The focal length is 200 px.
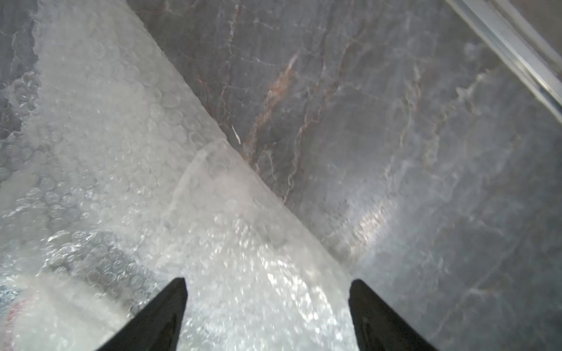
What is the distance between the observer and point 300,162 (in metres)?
0.15

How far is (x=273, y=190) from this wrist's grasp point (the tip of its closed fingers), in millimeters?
72

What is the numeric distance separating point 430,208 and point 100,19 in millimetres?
284

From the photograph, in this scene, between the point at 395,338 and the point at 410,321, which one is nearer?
the point at 395,338

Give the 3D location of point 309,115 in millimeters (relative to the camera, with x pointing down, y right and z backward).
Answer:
(-41, 27, -145)

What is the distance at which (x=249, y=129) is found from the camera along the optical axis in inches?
5.94

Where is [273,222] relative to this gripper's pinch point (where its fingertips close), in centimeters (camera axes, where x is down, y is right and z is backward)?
(-1.6, 0.0, -6.2)

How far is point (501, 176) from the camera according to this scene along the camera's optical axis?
135mm

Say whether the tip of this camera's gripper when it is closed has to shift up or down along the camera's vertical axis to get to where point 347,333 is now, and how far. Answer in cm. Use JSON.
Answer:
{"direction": "down", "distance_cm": 7.0}

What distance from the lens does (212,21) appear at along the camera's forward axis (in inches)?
5.69

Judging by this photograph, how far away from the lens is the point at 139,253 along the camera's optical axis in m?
0.18

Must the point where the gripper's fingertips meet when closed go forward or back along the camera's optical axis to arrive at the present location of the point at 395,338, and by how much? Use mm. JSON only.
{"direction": "back", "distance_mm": 33}

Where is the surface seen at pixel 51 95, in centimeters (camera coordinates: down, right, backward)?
(-6.3, -18.5, -16.4)

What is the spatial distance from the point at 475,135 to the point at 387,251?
96 mm

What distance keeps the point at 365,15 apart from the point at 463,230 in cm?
15.7

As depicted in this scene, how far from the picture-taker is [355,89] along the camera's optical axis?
0.14 m

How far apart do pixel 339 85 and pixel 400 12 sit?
5.6 cm

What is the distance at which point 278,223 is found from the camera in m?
0.16

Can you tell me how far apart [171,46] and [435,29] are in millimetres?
186

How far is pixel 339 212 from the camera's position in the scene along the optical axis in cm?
15.1

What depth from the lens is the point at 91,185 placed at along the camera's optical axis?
0.17 meters

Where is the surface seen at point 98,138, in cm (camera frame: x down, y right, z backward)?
(-2.9, -14.5, -16.4)

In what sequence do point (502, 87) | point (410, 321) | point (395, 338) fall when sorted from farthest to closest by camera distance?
point (410, 321), point (502, 87), point (395, 338)

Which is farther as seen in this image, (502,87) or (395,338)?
(502,87)

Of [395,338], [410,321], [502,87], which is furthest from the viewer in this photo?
[410,321]

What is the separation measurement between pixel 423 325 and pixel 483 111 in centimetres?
15.4

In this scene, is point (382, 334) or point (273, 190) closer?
point (382, 334)
